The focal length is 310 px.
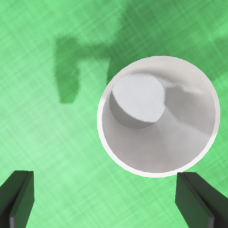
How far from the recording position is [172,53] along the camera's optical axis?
0.873ft

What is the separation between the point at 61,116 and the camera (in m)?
0.266

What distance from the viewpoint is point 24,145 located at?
0.877 feet

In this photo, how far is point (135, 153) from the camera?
8.84 inches

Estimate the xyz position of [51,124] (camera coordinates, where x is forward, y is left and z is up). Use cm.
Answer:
(26.6, 5.4, -0.9)

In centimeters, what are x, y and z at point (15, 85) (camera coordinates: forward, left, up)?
(25.7, 8.3, 2.4)

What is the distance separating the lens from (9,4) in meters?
0.244

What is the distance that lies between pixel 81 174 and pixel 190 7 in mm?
170

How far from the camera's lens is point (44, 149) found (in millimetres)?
270

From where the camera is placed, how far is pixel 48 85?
0.852 ft

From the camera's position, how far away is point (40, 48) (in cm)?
25.3

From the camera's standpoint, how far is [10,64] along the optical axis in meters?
0.253

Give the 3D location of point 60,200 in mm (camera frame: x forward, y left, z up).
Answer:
(281, 49, -79)

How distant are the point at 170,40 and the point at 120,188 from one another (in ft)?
0.451
